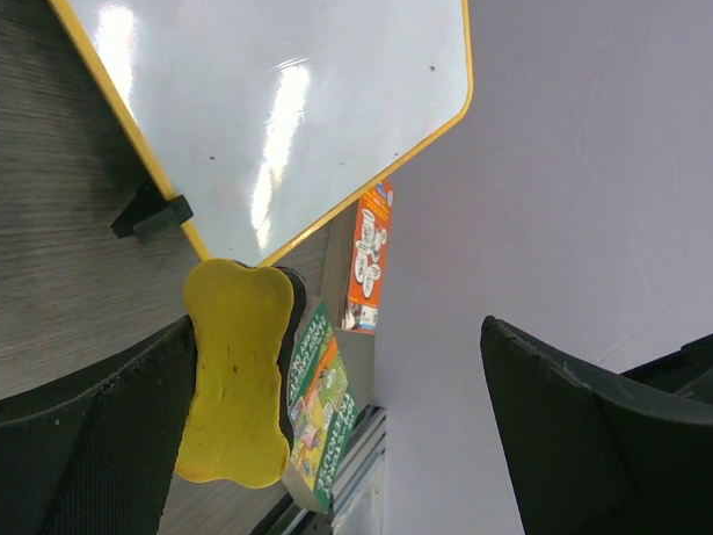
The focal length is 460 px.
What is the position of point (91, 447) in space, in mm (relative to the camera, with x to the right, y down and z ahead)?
(-49, 33, 83)

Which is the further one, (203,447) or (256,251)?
(256,251)

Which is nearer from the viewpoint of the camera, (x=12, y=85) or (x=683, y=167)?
(x=12, y=85)

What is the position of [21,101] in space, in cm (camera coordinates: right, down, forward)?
(-15.1, -7.5, 20.4)

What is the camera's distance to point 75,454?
7.8 cm

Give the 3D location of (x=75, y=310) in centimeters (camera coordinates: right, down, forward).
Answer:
(-14.6, 2.2, 23.6)

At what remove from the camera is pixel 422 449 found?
2.353 feet

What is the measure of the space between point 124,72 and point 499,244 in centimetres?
52.0

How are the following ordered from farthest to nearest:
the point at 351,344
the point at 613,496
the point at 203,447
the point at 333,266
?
the point at 351,344 > the point at 333,266 > the point at 203,447 > the point at 613,496

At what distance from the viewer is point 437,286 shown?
665 millimetres

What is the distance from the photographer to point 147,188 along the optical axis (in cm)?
25.2

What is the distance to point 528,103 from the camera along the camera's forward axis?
1.949ft

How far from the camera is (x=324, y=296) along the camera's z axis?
0.496 m

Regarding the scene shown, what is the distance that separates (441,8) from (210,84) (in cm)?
19.3

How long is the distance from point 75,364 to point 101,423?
0.183 metres

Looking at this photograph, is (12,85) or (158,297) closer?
(12,85)

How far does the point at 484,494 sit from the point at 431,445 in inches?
4.03

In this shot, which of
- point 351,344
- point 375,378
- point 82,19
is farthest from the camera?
point 375,378

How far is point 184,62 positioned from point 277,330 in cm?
16.0

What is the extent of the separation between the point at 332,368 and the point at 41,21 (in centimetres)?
37.2

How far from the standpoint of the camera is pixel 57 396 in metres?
0.082

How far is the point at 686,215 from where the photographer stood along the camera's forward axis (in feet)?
1.774

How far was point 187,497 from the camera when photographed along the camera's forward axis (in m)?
0.326
